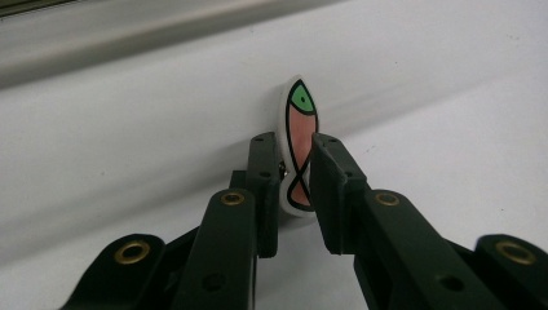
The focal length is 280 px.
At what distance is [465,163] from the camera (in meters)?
0.12

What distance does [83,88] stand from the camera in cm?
11.5

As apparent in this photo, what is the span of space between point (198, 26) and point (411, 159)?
0.11 metres

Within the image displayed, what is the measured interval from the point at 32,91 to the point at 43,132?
20 millimetres

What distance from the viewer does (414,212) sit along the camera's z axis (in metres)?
0.07

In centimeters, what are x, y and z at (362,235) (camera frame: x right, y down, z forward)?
(2.4, 2.2, 7.5)

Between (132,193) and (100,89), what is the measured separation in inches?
1.86

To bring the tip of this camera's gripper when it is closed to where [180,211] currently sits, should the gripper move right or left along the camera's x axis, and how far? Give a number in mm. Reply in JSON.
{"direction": "left", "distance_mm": 45}

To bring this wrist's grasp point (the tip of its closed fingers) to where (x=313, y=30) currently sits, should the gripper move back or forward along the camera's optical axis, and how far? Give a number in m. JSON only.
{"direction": "forward", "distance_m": 0.026}

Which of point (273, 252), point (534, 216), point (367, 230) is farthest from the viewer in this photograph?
point (534, 216)

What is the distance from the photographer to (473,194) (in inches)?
4.64

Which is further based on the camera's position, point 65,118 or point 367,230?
point 65,118

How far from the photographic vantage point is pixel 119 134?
0.362 ft

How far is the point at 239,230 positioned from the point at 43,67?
0.384 feet

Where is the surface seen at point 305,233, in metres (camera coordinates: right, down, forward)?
(0.011, 0.028, 0.100)

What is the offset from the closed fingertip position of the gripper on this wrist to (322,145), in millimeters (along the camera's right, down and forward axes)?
(6, -5, -20)

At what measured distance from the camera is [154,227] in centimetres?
10.1

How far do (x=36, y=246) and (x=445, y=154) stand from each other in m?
0.16

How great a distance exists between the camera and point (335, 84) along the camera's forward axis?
12.9 cm

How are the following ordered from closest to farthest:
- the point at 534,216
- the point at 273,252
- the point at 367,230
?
the point at 367,230 < the point at 273,252 < the point at 534,216

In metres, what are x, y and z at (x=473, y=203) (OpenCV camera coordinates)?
(0.084, 0.020, 0.117)

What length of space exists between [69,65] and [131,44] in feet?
0.09

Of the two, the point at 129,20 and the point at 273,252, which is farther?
the point at 129,20

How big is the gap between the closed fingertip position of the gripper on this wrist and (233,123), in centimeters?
3.1

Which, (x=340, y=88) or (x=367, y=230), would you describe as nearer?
(x=367, y=230)

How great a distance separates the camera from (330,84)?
12.8 cm

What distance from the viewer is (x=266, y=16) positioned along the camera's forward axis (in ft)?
0.45
